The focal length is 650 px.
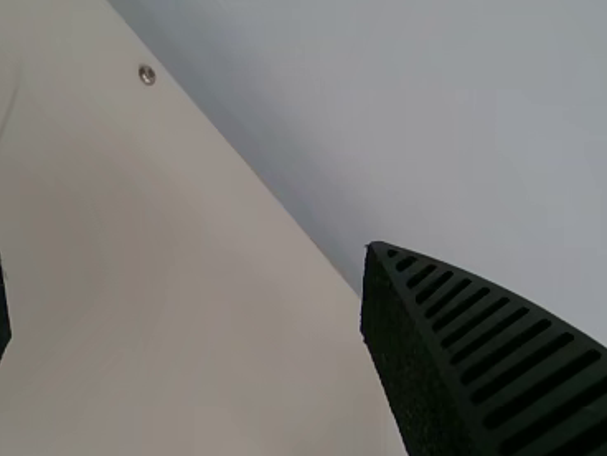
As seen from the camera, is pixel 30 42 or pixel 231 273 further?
pixel 231 273

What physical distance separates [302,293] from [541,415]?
450mm

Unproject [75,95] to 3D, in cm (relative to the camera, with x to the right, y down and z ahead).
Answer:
(-14.0, -8.2, 38.6)

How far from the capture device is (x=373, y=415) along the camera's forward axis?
22.63 inches

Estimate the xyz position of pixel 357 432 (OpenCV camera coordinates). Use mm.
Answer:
(45, 174, 548)

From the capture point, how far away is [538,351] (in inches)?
3.81

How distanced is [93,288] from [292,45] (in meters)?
0.240

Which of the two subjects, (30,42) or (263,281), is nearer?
(30,42)

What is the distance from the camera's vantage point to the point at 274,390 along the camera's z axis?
471 mm

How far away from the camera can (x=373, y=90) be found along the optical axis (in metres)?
0.503

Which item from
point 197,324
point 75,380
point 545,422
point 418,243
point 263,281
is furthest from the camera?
point 418,243

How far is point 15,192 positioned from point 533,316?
299mm

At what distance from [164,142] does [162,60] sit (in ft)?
0.337

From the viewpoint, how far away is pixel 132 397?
0.362 m

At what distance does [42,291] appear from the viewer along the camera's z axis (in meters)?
0.330

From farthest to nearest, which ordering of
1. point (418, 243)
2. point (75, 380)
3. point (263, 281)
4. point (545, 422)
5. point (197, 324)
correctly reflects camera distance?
point (418, 243) → point (263, 281) → point (197, 324) → point (75, 380) → point (545, 422)

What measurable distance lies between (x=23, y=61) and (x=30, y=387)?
18.5cm

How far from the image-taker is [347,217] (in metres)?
0.602

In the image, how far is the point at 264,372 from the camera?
46.7 cm

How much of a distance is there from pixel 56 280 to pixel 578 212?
41.0 centimetres

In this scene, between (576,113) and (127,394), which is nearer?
(127,394)

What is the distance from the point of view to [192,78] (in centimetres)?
52.1

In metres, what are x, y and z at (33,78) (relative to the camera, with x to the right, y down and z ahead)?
(-0.157, -0.087, 0.363)
